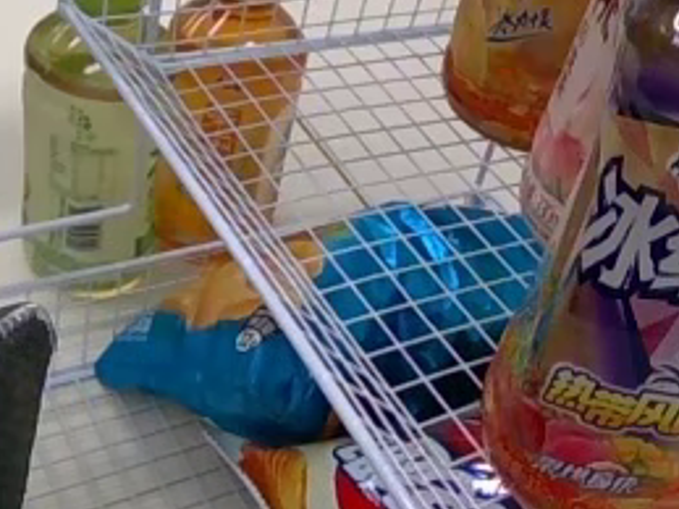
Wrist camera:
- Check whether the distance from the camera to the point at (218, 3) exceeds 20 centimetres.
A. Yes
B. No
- A. Yes
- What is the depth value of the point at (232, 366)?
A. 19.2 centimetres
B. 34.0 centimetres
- B. 34.0 centimetres
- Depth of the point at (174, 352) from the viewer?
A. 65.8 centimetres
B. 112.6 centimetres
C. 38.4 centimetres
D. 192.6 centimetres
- C. 38.4 centimetres
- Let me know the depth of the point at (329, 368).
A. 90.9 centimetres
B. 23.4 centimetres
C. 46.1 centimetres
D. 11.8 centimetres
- B. 23.4 centimetres
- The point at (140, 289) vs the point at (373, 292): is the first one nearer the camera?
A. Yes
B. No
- B. No
